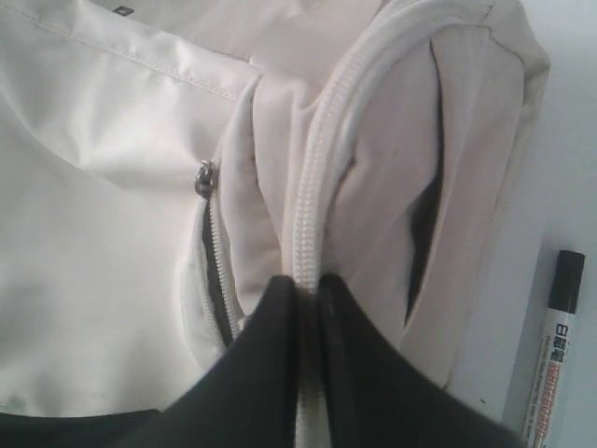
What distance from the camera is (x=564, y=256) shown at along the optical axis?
0.874ft

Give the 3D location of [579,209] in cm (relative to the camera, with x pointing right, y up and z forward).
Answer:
(16.7, -0.4, 27.5)

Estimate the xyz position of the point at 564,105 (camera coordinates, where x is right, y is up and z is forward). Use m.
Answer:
(0.168, 0.062, 0.292)

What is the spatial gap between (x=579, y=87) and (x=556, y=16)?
53 millimetres

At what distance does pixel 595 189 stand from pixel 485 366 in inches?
4.84

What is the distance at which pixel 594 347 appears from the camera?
0.257 meters

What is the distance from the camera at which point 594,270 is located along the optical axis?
26.5 cm

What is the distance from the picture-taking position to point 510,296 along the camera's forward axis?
0.895 feet

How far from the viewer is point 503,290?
27.5 centimetres

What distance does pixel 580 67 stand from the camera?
0.295 meters

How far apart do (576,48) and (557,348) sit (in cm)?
18.8

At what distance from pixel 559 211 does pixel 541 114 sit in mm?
63

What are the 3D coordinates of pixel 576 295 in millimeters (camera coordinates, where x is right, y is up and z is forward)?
(155, -51, 258)

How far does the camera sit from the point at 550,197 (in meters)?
0.281

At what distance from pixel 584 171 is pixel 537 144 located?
30 mm

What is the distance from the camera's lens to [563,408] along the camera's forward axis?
0.833 feet

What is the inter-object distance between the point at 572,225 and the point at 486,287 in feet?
0.203

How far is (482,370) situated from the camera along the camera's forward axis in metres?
0.270
